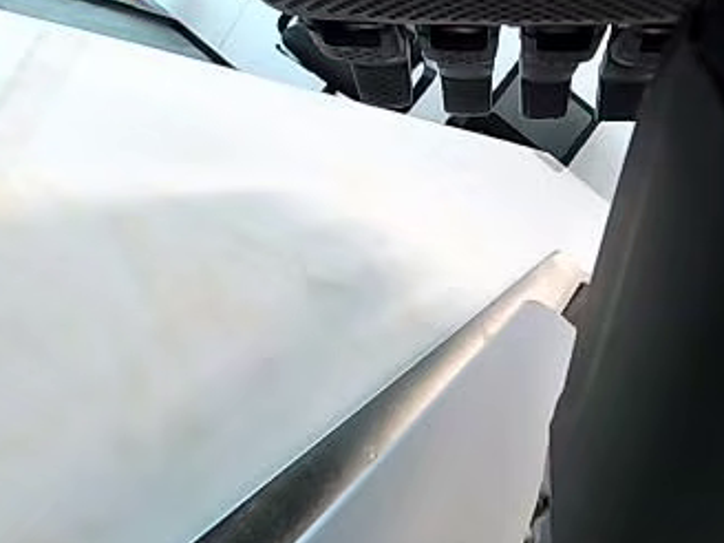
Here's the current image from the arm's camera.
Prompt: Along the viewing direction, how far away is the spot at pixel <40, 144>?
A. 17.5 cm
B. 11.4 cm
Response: A. 17.5 cm

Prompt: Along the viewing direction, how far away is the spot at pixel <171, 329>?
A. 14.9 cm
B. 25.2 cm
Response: A. 14.9 cm

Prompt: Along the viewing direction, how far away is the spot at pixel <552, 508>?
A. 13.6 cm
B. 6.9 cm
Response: B. 6.9 cm

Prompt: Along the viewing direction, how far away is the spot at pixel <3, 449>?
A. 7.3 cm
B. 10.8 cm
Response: B. 10.8 cm

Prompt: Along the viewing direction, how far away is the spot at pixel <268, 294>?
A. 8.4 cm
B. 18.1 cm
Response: B. 18.1 cm

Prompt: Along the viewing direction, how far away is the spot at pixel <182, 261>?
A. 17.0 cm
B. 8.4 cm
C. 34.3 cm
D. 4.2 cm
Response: A. 17.0 cm

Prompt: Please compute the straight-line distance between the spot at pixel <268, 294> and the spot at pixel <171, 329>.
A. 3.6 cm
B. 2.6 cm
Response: A. 3.6 cm

